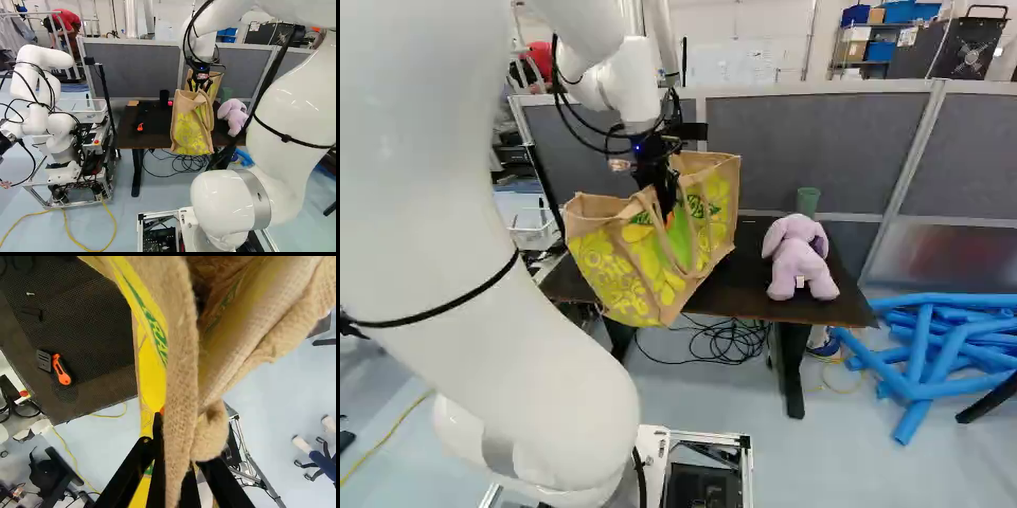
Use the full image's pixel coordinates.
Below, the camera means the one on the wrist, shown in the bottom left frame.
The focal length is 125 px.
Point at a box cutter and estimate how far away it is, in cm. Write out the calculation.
Pixel: (62, 370)
Edge pixels: (53, 354), (67, 385)
Size in pixels = sqrt((67 - 53)^2 + (385 - 354)^2) = 34 px
True size: about 10.5 cm
Depth = focal length * true size / size in pixels = 125 * 10.5 / 34 = 38.6 cm
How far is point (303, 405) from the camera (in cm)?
121.9
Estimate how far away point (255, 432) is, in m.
1.303
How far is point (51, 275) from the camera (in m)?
0.329
